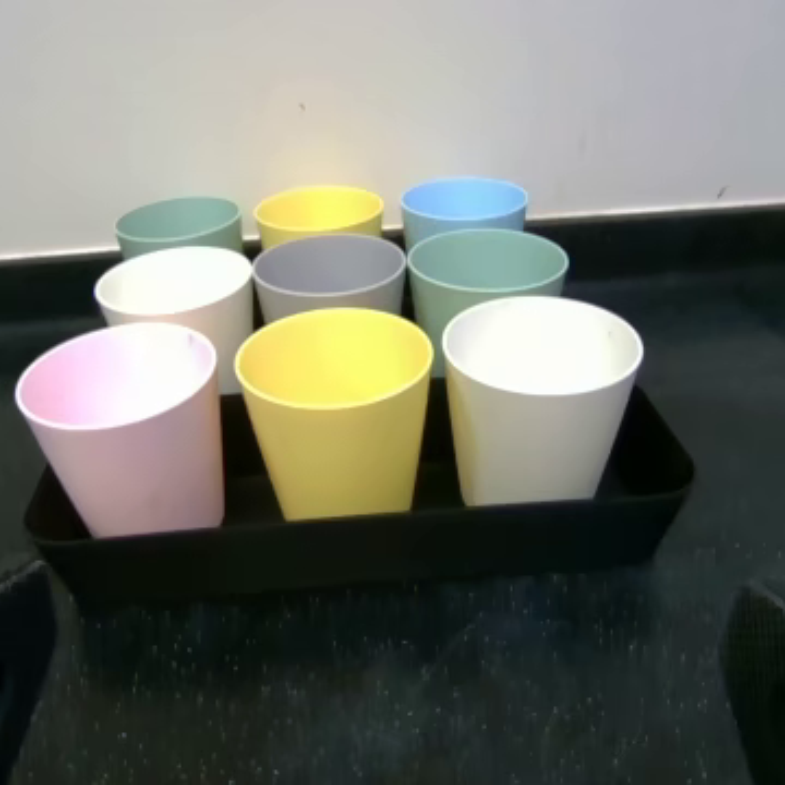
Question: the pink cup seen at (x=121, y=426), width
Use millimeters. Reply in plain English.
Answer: The pink cup seen at (x=121, y=426) has a width of 65 millimeters.

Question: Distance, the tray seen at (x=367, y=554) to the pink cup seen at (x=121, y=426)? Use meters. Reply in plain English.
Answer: The estimated distance from the pink cup seen at (x=121, y=426) to the tray seen at (x=367, y=554) is 0.102 meters.

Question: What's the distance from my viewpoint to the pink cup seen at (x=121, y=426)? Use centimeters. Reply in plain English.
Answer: The camera is separated from the pink cup seen at (x=121, y=426) by 23.6 centimeters.

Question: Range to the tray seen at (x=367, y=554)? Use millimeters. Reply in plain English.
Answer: In this image, the depth of the tray seen at (x=367, y=554) is roughly 269 millimeters.

